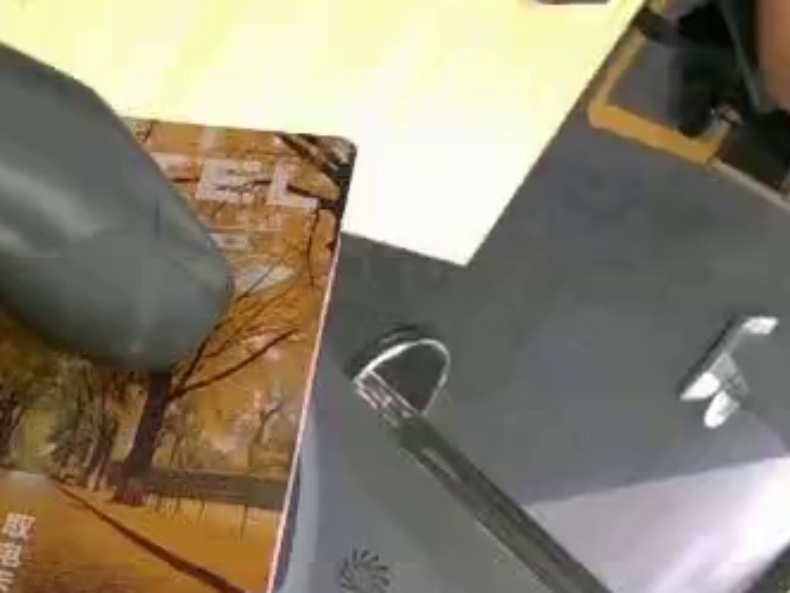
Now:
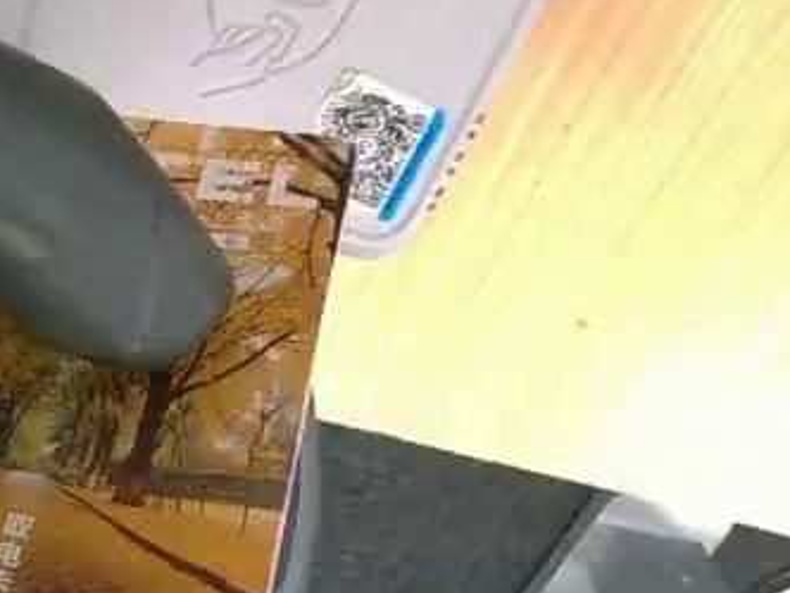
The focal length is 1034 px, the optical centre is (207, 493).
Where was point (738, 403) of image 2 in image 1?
[178, 77]
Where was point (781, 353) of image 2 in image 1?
[202, 32]
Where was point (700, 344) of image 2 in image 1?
[132, 20]
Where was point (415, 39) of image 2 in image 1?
out of view
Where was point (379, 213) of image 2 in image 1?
out of view
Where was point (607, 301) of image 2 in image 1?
out of view
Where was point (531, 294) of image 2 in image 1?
out of view
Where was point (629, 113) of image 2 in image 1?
out of view
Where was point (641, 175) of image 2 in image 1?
out of view
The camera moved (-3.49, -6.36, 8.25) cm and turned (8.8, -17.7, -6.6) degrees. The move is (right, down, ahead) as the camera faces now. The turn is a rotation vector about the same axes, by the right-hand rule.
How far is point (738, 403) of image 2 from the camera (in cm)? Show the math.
Match in image 1: (178, 77)
Lens distortion: small
Corrected for the turn = (178, 77) rotated by (-8.8, 17.7, 6.6) degrees = (539, 256)
Shift in x = 539 − 738 = -199 px
Pixels from centre = 539 − 207 = 332 px
Depth = (focal length × move right − pixels from centre × move ahead) / shift = (1034 × (-3.49) − 332 × 8.25) / (-199) = (-3608.66 − 2739) / (-199) = -6347.66 / (-199) = 31.9 cm
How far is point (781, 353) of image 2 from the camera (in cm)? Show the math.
Match in image 1: (202, 32)
Lens distortion: small
Corrected for the turn = (202, 32) rotated by (-8.8, 17.7, 6.6) degrees = (568, 214)
Shift in x = 568 − 781 = -213 px
Pixels from centre = 568 − 207 = 361 px
Depth = (focal length × move right − pixels from centre × move ahead) / shift = (1034 × (-3.49) − 361 × 8.25) / (-213) = (-3608.66 − 2978.25) / (-213) = -6586.91 / (-213) = 30.9 cm
